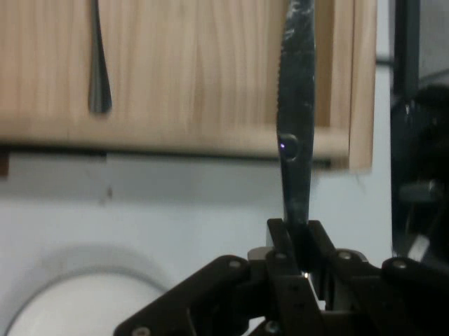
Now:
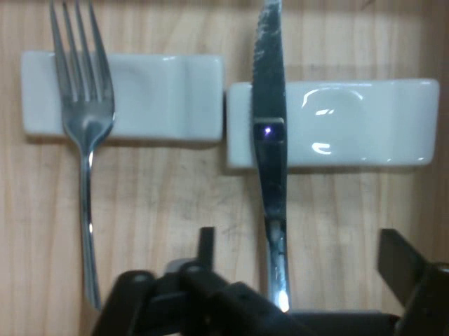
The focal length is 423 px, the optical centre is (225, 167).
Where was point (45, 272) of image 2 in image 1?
[64, 42]
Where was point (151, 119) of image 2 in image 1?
out of view
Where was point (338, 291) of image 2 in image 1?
[241, 53]
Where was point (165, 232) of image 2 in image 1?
[138, 19]
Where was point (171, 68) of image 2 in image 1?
out of view
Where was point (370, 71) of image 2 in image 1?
out of view
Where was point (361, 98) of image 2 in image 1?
out of view
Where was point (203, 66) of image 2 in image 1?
out of view
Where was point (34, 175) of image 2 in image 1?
out of view
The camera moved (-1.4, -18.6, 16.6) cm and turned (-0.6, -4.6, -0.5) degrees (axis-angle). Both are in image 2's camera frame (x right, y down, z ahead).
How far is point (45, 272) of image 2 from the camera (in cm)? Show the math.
Match in image 1: (64, 42)
Lens distortion: small
Corrected for the turn = (64, 42) rotated by (0.6, 4.6, 0.5) degrees = (102, 39)
Parallax in y = 39 - 272 = -233 px
Pixels from centre = 39 - 167 = -128 px
Depth = (focal length * move down - pixels from centre * move ahead) / parallax = (423 * (-18.6) - (-128) * 16.6) / (-233) = (-7867.8 - (-2124.8)) / (-233) = -5743 / (-233) = 24.6 cm
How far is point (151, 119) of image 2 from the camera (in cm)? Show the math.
Match in image 1: out of view, so can't triangulate
Depth by eye: about 23.5 cm
